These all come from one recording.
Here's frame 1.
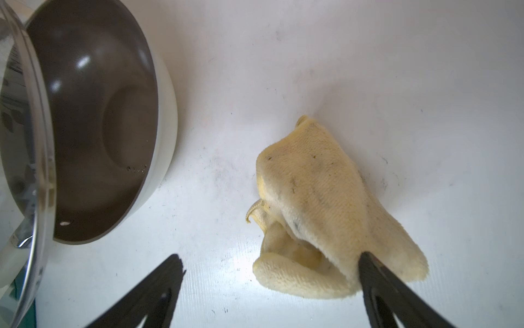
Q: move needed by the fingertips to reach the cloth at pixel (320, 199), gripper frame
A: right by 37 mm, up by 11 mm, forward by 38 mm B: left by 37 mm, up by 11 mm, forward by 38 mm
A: A
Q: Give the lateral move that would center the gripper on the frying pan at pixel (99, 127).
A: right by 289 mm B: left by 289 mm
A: B
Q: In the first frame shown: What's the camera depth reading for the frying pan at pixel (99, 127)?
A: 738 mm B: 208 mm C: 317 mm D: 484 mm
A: C
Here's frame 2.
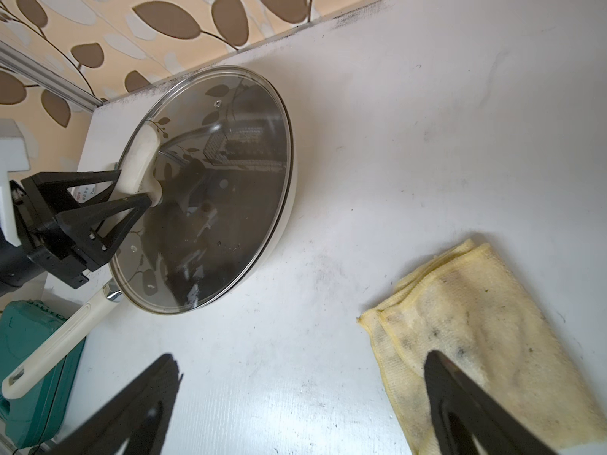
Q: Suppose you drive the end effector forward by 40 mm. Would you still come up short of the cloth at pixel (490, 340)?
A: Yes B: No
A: A
